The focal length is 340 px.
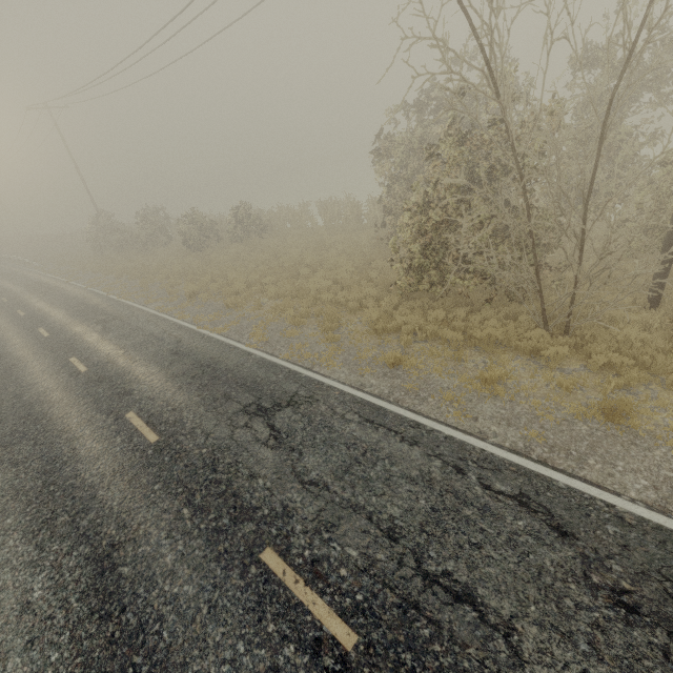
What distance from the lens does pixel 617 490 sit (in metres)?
5.10

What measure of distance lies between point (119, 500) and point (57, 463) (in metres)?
2.58

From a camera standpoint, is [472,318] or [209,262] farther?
[209,262]

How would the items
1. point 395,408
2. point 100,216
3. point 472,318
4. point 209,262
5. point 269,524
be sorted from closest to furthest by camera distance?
point 269,524 → point 395,408 → point 472,318 → point 209,262 → point 100,216

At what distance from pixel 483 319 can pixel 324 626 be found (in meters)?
8.18

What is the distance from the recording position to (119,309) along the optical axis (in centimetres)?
1652

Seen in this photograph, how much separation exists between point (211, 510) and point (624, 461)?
695cm

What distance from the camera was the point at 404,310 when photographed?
1075cm

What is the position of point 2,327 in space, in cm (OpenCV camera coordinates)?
(-1732, -46, 1745)

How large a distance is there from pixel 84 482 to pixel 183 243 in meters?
20.7

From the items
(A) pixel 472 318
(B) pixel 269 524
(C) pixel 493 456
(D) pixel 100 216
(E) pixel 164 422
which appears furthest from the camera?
(D) pixel 100 216

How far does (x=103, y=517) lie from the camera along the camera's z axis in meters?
6.18

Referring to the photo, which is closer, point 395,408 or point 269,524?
point 269,524

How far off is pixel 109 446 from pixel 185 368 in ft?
9.82

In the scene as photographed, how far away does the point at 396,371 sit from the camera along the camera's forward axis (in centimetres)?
861

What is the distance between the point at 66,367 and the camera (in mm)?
11875

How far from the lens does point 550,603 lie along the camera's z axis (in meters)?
3.96

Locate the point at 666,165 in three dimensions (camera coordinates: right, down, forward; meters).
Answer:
(9.48, -4.92, 9.68)

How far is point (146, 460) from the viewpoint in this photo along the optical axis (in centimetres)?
721

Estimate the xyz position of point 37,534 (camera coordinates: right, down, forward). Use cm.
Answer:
(-550, 365, 619)

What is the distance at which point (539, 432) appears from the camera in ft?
20.6

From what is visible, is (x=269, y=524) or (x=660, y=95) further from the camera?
(x=660, y=95)
